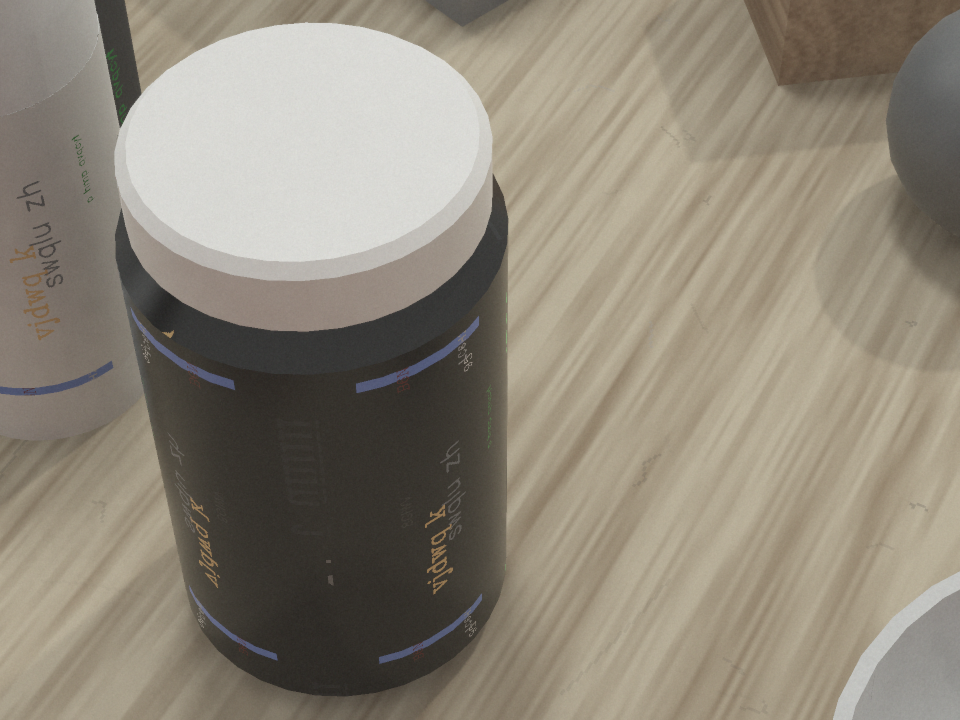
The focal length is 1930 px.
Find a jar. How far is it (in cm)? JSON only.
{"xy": [323, 348], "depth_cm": 29.5}
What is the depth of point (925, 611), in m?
0.334
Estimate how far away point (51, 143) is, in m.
0.358
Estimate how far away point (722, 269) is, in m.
0.447
